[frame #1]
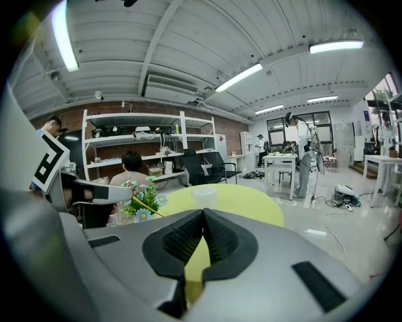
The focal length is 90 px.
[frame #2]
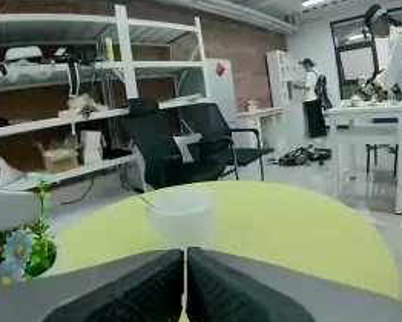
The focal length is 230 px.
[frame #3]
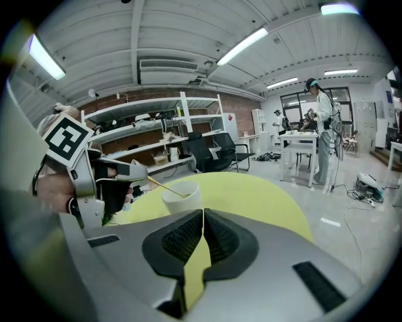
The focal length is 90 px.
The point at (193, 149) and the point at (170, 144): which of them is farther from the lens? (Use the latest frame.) point at (170, 144)
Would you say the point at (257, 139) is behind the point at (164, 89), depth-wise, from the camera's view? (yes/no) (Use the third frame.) yes
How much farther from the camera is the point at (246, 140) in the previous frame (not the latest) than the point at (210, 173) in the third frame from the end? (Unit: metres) 1.06
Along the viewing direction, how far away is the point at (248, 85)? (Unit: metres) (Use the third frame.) 3.45
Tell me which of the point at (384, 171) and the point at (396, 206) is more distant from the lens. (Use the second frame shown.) point at (384, 171)
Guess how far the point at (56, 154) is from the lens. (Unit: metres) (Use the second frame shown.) 1.81
